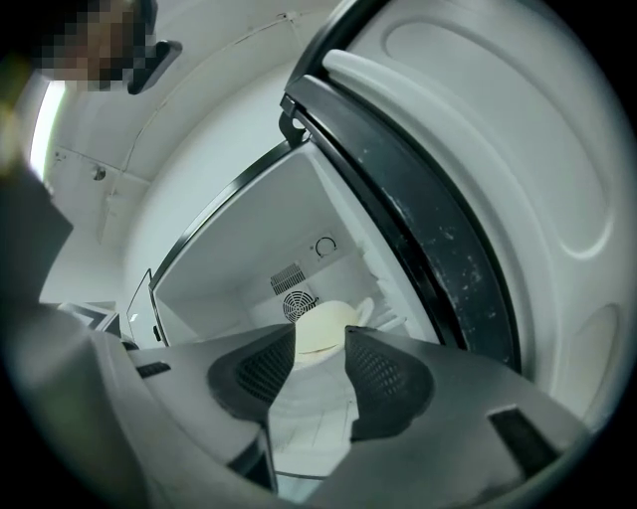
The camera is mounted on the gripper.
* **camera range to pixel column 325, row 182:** 13.6 centimeters.
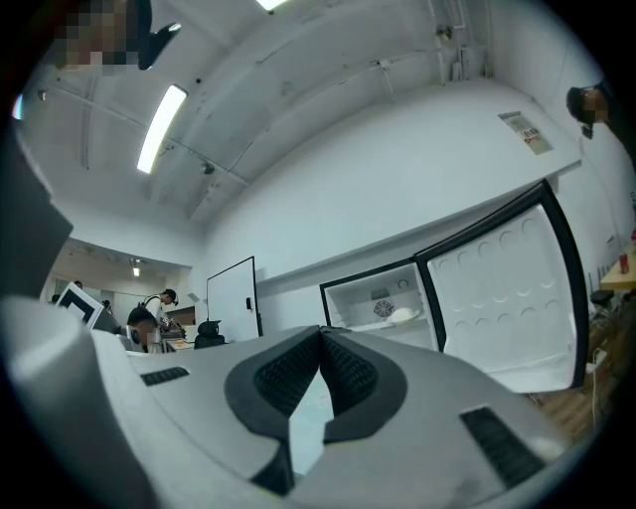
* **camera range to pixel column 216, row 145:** 153.2 centimeters.
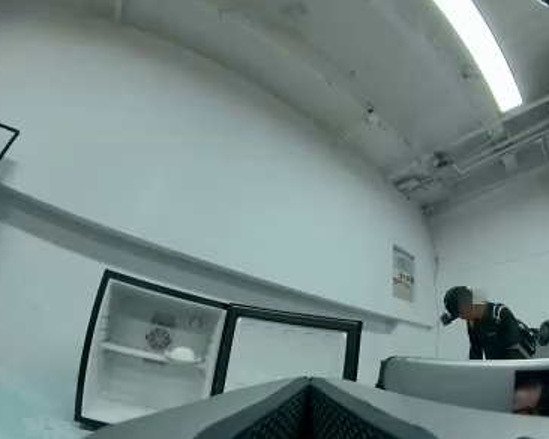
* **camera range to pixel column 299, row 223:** 161.3 centimeters.
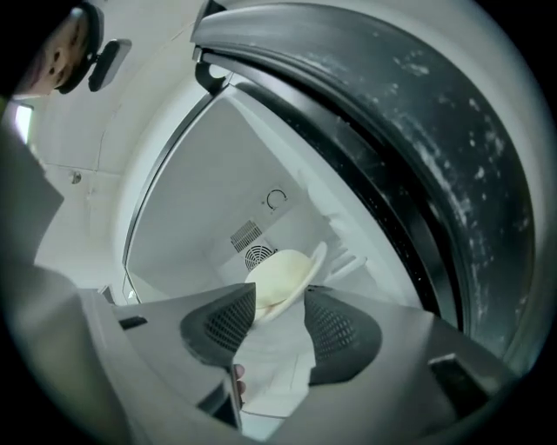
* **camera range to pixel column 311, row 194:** 12.6 centimeters.
